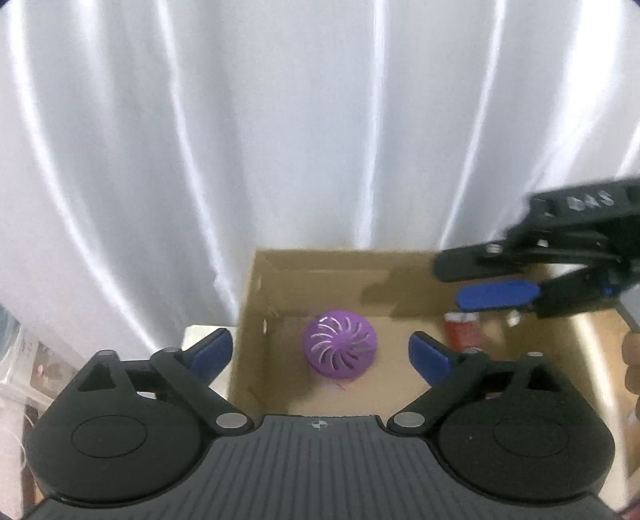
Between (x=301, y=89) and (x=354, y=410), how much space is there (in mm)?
310

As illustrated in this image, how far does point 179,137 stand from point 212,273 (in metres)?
0.202

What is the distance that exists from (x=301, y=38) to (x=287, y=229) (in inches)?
8.29

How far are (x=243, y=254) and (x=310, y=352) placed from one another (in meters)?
0.169

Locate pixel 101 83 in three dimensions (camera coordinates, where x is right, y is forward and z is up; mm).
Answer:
(-196, 181, 169)

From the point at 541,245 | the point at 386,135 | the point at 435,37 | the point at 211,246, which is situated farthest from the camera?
the point at 211,246

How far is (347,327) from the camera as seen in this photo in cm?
27.2

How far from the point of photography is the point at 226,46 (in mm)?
189

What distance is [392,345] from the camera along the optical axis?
322 millimetres

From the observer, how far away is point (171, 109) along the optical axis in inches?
8.84

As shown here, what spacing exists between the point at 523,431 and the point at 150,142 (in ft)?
1.076

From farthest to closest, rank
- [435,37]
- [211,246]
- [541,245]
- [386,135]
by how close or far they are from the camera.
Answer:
[211,246] > [386,135] > [435,37] > [541,245]

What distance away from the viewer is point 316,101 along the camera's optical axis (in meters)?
0.238

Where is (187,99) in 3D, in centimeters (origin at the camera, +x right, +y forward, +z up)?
(-11.4, 21.9, 15.1)

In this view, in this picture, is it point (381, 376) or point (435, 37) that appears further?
point (381, 376)

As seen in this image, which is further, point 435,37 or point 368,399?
point 368,399

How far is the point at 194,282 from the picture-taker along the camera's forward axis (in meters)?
0.408

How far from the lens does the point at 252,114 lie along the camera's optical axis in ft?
0.789

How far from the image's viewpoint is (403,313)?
336 mm

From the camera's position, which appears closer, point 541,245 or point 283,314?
point 541,245

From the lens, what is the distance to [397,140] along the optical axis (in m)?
0.275

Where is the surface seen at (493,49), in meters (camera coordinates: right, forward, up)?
(0.182, 0.203, 0.225)

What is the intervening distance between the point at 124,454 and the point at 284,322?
29.4cm
